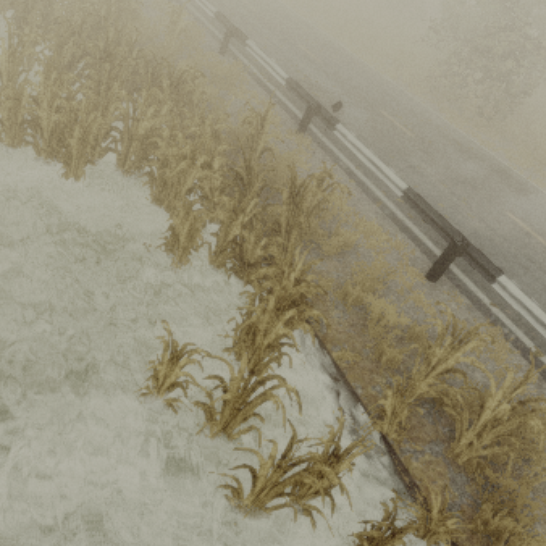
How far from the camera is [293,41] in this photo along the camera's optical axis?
1928 cm

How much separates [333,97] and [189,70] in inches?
282

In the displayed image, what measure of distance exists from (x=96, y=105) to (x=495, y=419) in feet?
24.9

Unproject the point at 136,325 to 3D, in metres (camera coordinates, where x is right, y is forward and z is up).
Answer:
(-1.91, 6.97, -0.71)

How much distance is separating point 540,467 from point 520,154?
1489cm

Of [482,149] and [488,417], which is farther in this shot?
[482,149]

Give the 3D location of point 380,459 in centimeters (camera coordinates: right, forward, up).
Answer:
(123, 677, -223)

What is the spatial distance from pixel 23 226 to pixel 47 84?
105 inches

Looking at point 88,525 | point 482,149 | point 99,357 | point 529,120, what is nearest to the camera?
point 88,525

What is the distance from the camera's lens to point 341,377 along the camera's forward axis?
744 cm

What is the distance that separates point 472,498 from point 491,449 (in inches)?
24.9

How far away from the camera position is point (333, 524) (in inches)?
242

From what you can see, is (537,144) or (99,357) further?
(537,144)

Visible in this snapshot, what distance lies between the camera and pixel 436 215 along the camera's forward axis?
398 inches

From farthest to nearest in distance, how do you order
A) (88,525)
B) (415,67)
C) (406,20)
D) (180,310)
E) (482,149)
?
(406,20)
(415,67)
(482,149)
(180,310)
(88,525)

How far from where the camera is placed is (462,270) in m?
10.4

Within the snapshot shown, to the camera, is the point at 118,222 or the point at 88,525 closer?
the point at 88,525

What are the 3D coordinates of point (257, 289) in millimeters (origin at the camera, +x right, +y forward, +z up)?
(-231, 6438, -188)

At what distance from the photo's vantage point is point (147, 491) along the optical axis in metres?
5.44

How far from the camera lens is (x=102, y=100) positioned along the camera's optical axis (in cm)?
919

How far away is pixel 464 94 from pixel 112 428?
2190 centimetres

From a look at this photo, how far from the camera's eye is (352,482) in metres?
6.59

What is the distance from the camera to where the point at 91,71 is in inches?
386
